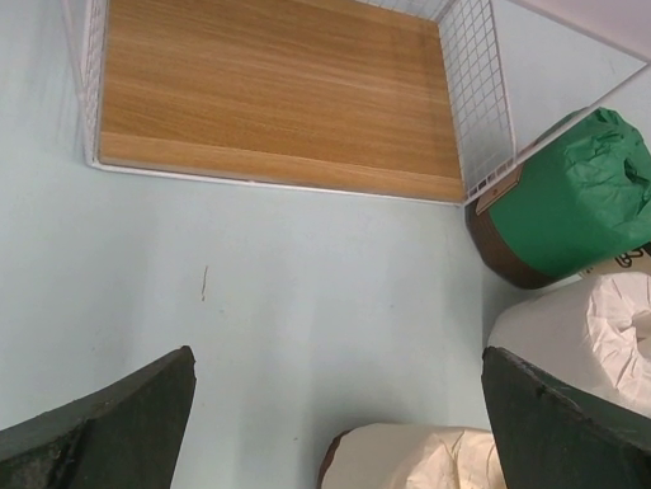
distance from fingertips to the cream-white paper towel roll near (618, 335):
25.0 centimetres.
